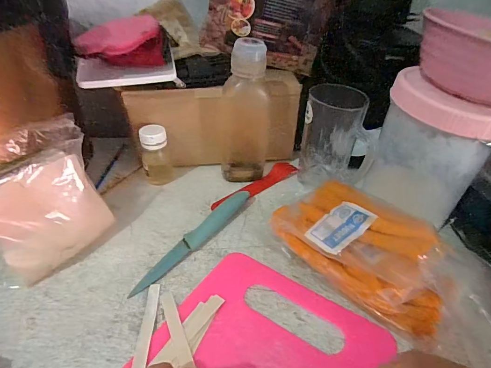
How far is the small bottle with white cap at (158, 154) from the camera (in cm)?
42.8
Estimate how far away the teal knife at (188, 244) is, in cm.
37.0
